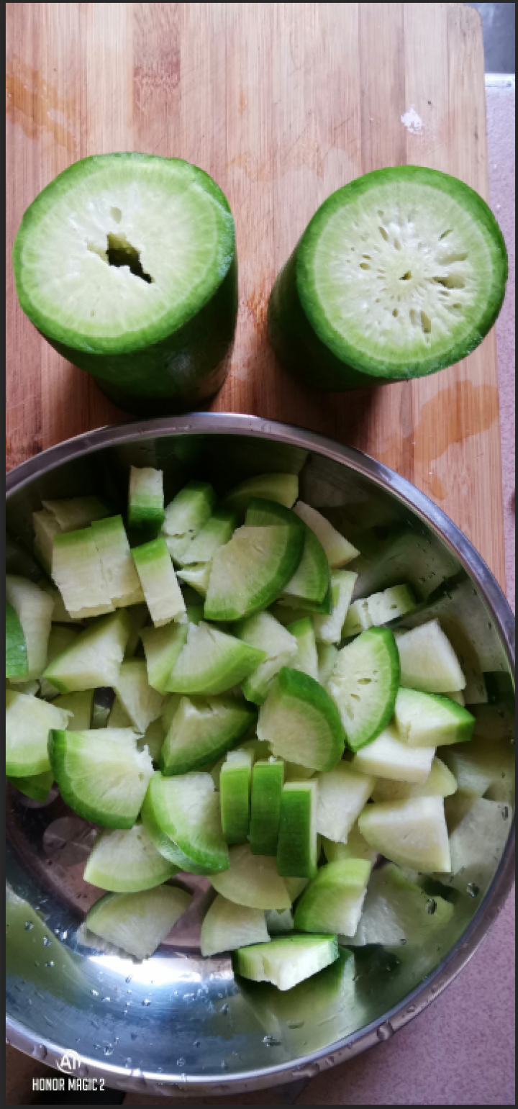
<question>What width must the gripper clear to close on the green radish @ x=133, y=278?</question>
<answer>3.0 inches</answer>
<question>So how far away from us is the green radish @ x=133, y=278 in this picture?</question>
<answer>13.4 inches</answer>
